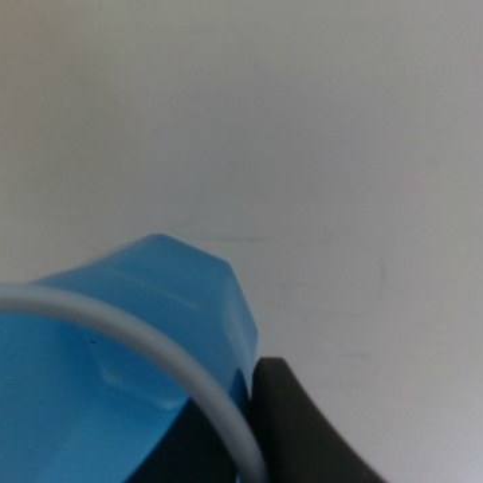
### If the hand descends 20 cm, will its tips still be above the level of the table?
no

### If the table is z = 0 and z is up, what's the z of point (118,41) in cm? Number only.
0.0

